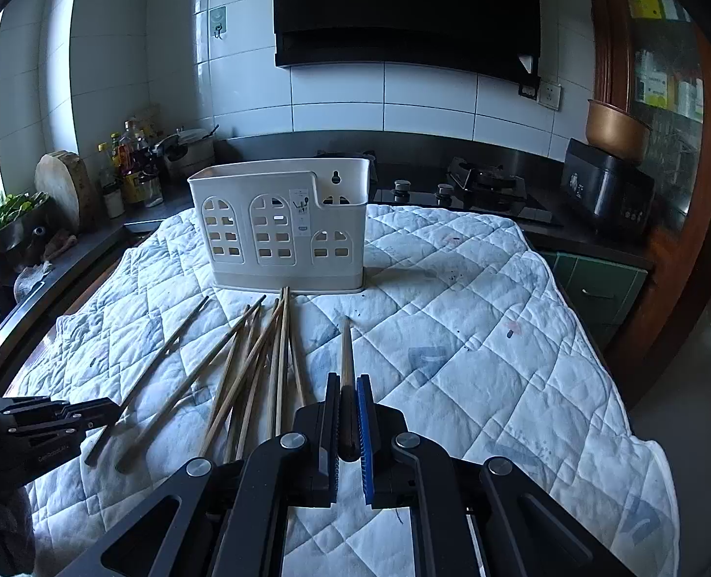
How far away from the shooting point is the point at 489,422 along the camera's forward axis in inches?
8.23

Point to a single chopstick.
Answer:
(346, 351)

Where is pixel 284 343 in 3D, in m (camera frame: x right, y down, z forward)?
(-0.065, 0.050, 0.265)

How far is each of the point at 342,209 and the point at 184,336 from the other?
0.211 m

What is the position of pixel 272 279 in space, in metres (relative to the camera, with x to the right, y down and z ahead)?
(-0.095, -0.011, 0.337)

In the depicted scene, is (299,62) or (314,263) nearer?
(314,263)

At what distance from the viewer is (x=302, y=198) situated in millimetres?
278

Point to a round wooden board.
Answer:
[64, 191]

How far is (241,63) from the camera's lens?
2.690 ft

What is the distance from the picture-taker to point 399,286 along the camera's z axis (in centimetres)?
35.7

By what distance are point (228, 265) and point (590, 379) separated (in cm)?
42.2

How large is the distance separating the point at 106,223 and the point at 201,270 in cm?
63.6

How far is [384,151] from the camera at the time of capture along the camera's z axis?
982 mm

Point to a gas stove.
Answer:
(482, 185)

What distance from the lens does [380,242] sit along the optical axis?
448 mm

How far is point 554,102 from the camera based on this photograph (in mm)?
776

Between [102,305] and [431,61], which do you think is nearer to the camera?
[102,305]

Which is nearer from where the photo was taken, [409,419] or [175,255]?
[409,419]

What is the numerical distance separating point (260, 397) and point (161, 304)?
0.208 m

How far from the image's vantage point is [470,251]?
1.426 ft
